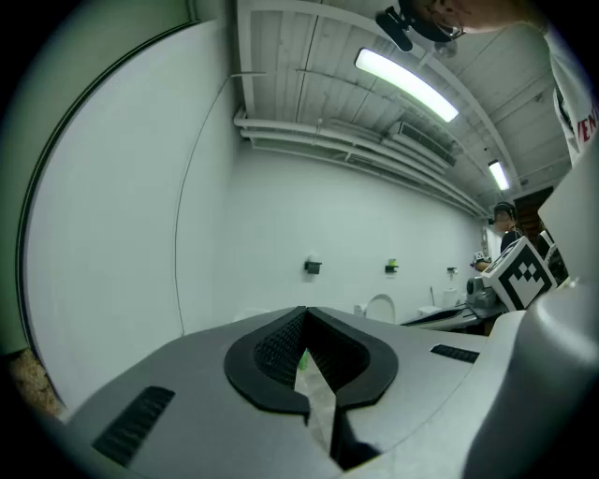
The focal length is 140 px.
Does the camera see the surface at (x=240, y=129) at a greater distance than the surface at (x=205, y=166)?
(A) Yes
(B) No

(A)

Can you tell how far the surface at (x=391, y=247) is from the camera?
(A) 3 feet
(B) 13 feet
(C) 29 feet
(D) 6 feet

(D)

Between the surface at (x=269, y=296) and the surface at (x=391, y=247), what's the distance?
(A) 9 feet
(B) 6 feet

(B)

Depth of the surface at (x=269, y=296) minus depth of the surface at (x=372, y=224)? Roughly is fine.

-1 foot

